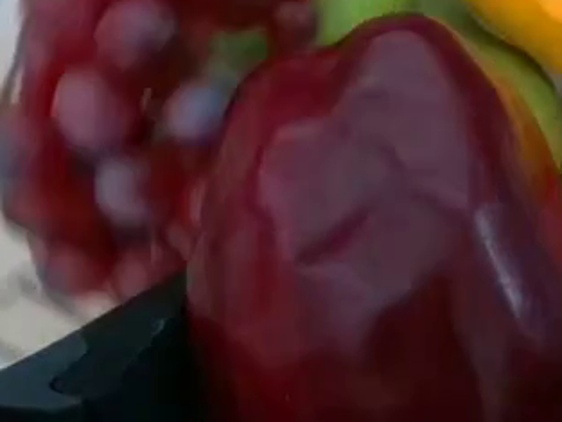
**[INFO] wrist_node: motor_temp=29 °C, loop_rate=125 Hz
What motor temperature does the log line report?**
The log line reports a motor temperature of 29 °C.

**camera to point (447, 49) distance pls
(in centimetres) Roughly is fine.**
That's 8 centimetres.

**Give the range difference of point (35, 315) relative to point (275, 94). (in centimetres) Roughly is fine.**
18 centimetres behind.

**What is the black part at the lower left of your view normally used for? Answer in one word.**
Gripping

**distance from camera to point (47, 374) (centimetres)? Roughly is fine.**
Estimated at 6 centimetres.

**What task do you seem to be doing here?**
Picking up artificial fruit or vegetables

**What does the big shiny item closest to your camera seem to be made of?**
It seems to be made of smooth, glossy plastic.

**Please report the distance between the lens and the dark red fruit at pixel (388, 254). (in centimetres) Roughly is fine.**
Roughly 7 centimetres.

